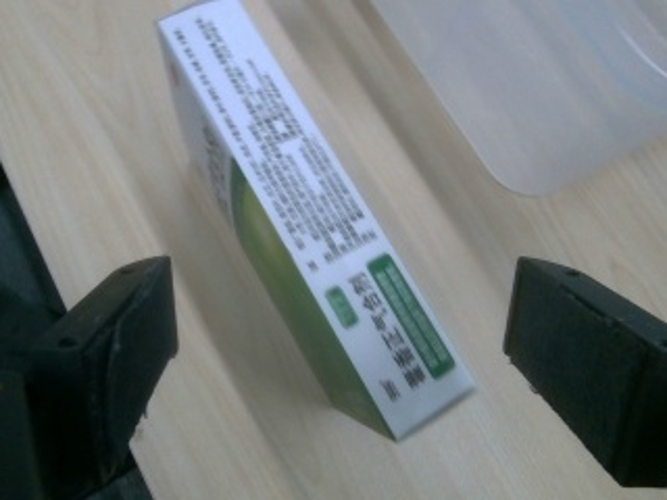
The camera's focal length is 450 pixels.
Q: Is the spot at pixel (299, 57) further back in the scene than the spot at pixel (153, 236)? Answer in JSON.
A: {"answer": true}
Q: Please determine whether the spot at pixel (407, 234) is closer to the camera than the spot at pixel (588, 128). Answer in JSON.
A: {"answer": true}
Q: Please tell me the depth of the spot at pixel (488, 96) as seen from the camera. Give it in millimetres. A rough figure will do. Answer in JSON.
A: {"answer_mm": 263}
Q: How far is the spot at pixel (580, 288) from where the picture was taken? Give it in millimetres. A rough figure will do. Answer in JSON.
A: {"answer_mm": 84}
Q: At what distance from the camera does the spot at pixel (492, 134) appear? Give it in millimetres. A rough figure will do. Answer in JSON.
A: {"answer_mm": 257}
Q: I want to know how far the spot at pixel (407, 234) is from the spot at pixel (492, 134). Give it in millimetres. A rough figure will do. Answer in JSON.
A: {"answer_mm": 80}
